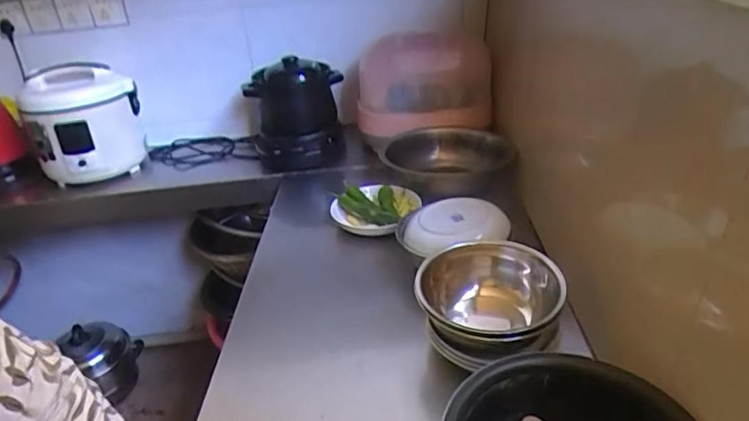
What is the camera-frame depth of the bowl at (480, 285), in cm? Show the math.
Opposite edges: (413, 289), (566, 289)
Real span parallel to the image plane ≈ 20.9 cm
Span in pixels = 566 - 413 = 153 px
Focal length ≈ 550 px
Distance = focal length * real span / span in pixels = 550 * 20.9 / 153 = 75.1 cm
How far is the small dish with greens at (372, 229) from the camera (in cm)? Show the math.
Opposite edges: (330, 206), (421, 206)
Real span parallel to the image plane ≈ 18.3 cm
Span in pixels = 421 - 330 = 91 px
Distance = focal length * real span / span in pixels = 550 * 18.3 / 91 = 110.6 cm
